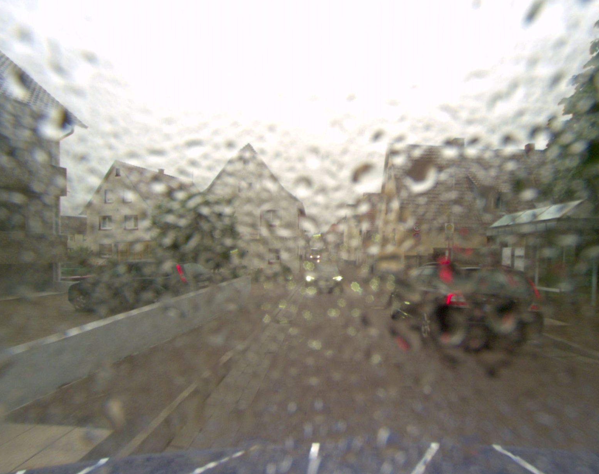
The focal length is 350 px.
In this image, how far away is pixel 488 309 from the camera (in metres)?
5.11

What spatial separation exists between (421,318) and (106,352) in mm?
5185

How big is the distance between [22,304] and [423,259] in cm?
1982

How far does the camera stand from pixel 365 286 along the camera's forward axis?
21.0 m

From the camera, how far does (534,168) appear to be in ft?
86.4

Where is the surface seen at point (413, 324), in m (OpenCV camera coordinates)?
(2.41, 1.85, 7.18)

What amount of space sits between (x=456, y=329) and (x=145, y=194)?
34383mm

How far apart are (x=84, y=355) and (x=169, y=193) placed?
36442 millimetres

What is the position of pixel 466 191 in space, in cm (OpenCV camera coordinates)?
(1200, -320, 2502)

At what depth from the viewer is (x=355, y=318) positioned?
31.3 feet

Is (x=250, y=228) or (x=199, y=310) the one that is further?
(x=250, y=228)

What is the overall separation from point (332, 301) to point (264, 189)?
1526 cm

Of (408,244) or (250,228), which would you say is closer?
(408,244)

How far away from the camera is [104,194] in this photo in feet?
119

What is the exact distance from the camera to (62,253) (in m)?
15.1

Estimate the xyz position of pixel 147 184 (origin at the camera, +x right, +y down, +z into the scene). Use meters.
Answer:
(-14.85, -5.00, 36.27)

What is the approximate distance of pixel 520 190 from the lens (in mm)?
25193

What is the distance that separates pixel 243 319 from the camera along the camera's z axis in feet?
29.7

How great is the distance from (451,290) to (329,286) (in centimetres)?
1135

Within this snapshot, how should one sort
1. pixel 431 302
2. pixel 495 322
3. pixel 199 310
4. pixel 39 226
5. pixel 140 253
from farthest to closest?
1. pixel 140 253
2. pixel 39 226
3. pixel 199 310
4. pixel 431 302
5. pixel 495 322

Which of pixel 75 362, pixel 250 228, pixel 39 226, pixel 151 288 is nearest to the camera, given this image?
pixel 75 362

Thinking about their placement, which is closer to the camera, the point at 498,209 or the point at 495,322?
the point at 495,322

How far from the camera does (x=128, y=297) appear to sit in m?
9.49
